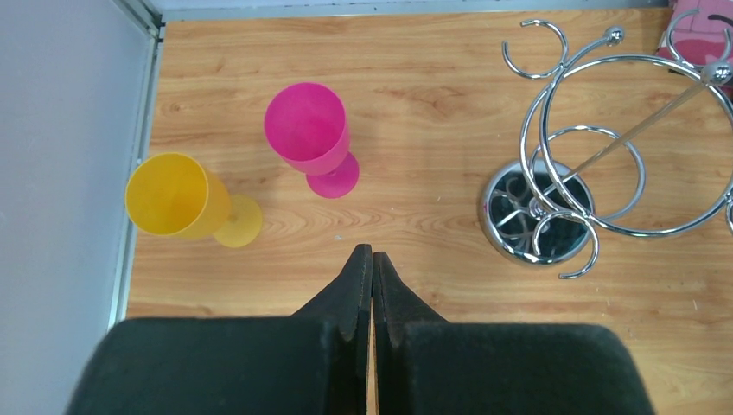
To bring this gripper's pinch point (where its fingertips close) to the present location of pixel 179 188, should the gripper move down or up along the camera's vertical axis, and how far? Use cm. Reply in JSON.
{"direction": "up", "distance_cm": 4.3}

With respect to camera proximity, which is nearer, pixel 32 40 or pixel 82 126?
pixel 32 40

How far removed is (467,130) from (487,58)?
0.390 ft

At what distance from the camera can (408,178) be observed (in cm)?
51.6

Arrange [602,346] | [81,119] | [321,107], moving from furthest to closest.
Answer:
[81,119] > [321,107] > [602,346]

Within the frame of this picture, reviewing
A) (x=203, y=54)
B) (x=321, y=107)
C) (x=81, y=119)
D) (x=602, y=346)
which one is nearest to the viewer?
(x=602, y=346)

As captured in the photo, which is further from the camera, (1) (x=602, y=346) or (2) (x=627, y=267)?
(2) (x=627, y=267)

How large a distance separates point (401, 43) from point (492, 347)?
591 mm

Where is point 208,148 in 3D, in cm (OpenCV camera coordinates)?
(-24.0, -9.2, 54.2)

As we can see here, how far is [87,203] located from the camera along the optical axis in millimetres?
503

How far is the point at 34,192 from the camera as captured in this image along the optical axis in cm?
42.8

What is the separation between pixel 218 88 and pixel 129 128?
160 mm

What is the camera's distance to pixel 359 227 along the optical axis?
0.505 m

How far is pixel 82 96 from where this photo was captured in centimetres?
49.5

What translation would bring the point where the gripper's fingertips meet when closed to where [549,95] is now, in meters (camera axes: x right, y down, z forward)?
(0.126, -0.101, 0.114)

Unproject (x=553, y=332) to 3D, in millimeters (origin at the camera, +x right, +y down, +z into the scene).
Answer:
(16, 11, 33)

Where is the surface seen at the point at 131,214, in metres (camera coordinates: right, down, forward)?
(-0.230, 0.003, 0.353)

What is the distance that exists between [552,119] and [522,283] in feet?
0.768

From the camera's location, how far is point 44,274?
0.441m

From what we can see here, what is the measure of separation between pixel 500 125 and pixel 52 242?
23.59 inches

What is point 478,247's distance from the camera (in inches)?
19.36

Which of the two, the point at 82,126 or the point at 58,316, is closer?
the point at 58,316

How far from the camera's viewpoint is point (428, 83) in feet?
1.787

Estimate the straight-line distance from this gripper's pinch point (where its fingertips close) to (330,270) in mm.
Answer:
356

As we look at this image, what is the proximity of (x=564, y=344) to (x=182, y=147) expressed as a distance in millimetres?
600

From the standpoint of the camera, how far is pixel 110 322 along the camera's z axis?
520 mm

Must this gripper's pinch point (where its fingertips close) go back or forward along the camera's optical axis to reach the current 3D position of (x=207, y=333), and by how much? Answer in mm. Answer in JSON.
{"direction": "back", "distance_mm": 116}
